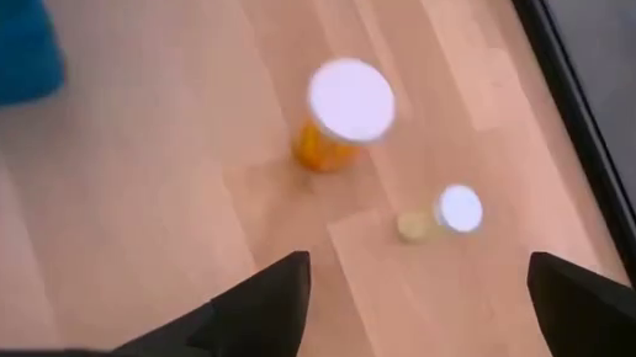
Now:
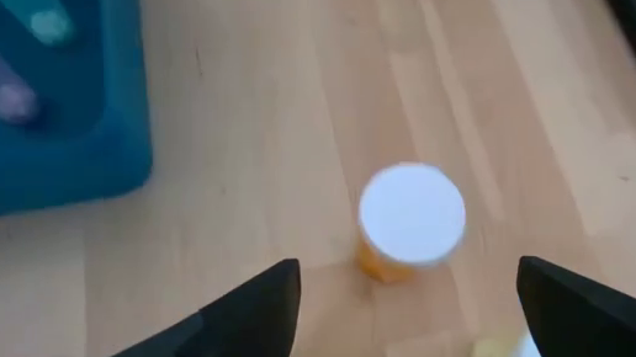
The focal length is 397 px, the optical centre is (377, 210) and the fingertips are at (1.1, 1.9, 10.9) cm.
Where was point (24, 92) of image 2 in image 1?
out of view
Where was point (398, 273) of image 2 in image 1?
[338, 158]
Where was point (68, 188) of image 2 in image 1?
out of view
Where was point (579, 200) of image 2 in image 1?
[467, 102]
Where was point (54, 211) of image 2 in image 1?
out of view
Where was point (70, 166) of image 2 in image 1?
out of view
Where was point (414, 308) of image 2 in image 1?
[348, 190]
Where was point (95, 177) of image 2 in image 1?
[6, 78]
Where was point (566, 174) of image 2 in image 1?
[456, 80]
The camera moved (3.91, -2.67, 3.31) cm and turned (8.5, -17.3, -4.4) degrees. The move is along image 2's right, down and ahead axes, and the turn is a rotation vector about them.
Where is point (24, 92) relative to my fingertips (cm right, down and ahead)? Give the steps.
Match in image 1: out of view, so can't triangulate
Depth by eye ≈ 20.8 cm
Right of the camera ≈ -18.8 cm
Down from the camera ≈ -6.2 cm
Offset = (right, down, depth) - fingertips = (-18.8, -6.2, 20.8) - (1.1, 1.9, 10.9) = (-19.9, -8.1, 9.9) cm
Between the fingers? no
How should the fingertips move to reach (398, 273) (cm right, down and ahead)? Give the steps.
Match in image 1: (338, 158)
Lens distortion: small
With the camera's turn undone = (338, 158) rotated by (-8.5, 17.3, 4.4) degrees = (461, 219)
Parallax in x = 461 - 398 = 63 px
Pixels from centre = 461 - 377 = 84 px
Depth = (focal length · move right - pixels from centre · move ahead) / parallax = (397 · 3.91 - 84 · 3.31) / 63 = (1552.27 - 278.04) / 63 = 1274.23 / 63 = 20.2 cm
Right of the camera = (x - centre x) · depth / focal length = (398 - 377) · 20.2 / 397 = 1.1 cm
Down from the camera = (y - centre y) · depth / focal length = (273 - 210) · 20.2 / 397 = 3.2 cm
Offset = (right, down, depth) - fingertips = (1.1, 3.2, 20.2) - (1.1, 1.9, 10.9) = (0.0, 1.3, 9.3) cm
Between the fingers? no
